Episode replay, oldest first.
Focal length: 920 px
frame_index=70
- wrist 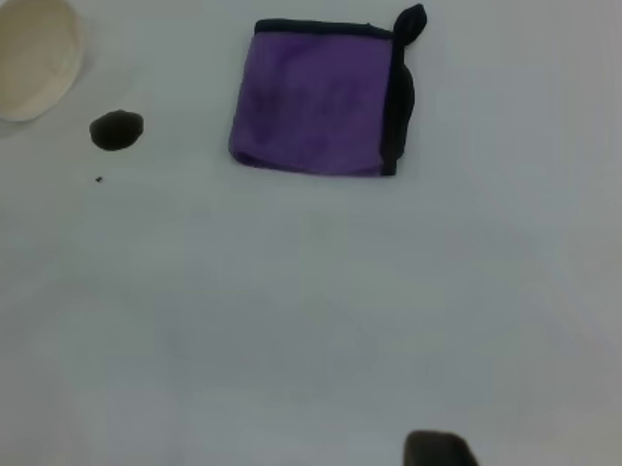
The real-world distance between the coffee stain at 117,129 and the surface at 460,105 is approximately 22.5 centimetres.
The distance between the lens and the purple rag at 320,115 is 59.6 centimetres.
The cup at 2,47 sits 58.9 centimetres from the camera.
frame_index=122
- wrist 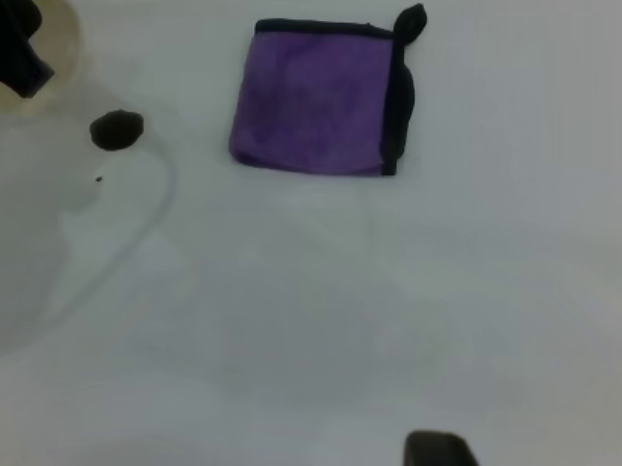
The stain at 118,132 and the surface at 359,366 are 22.7 centimetres apart.
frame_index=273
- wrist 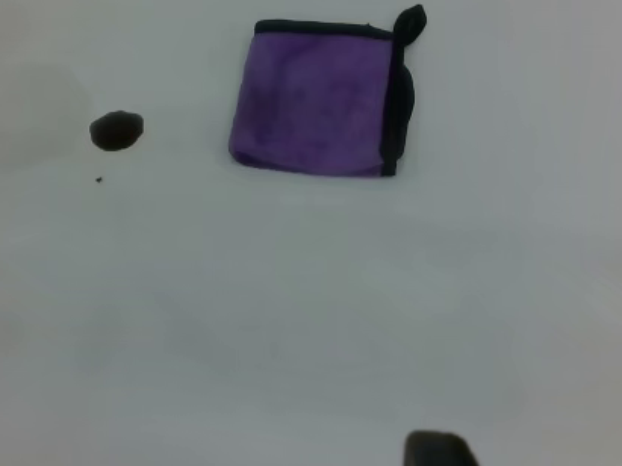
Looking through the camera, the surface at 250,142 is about 58.6 centimetres away.
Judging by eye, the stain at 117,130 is 60.2 centimetres from the camera.
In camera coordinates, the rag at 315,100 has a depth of 60.2 centimetres.
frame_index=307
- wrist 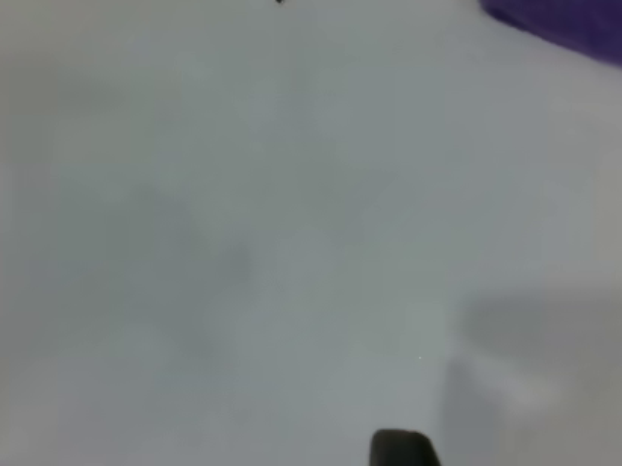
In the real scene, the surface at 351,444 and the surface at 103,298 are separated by 12.7 centimetres, point to point.
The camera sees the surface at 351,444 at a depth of 38.5 centimetres.
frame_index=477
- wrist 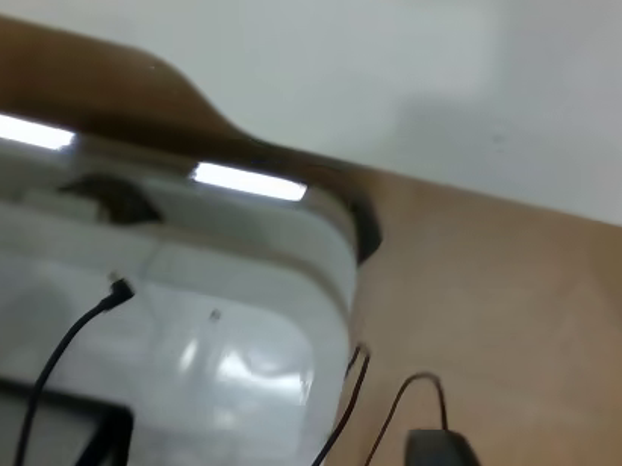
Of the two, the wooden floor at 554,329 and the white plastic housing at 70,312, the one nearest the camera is the white plastic housing.
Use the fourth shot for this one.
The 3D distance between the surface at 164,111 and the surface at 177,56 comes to 2.6 centimetres.
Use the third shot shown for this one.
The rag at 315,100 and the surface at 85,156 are 15.4 centimetres apart.
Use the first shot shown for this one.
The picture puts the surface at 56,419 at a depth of 49.3 centimetres.
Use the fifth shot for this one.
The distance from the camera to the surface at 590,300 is 126.2 centimetres.
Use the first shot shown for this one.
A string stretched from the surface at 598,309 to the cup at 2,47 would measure 39.9 centimetres.
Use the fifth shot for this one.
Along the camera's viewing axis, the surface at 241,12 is 37.4 centimetres out.
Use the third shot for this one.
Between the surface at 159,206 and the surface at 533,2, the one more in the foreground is the surface at 159,206.
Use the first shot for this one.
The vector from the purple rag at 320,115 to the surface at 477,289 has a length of 15.3 centimetres.
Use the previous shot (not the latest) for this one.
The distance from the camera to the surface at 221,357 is 39.7 centimetres.
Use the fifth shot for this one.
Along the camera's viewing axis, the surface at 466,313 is 128.0 centimetres out.
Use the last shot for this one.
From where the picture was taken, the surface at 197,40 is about 37.8 centimetres away.
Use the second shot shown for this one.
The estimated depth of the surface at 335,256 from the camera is 54.7 centimetres.
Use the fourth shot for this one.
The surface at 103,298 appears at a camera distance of 40.8 centimetres.
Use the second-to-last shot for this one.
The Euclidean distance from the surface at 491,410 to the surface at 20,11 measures 28.1 centimetres.
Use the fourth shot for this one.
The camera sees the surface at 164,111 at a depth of 41.6 centimetres.
